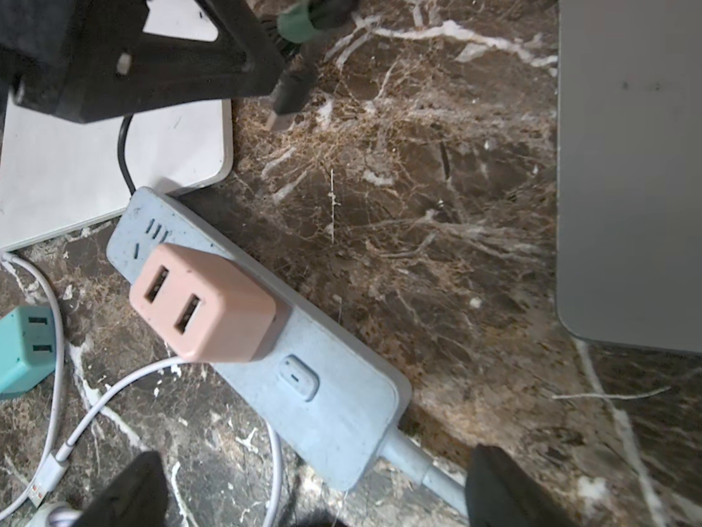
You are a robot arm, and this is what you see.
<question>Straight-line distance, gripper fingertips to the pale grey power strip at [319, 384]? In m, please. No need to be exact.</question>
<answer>Close to 0.07 metres.</answer>
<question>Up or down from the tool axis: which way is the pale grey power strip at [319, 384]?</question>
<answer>You'd move down.</answer>
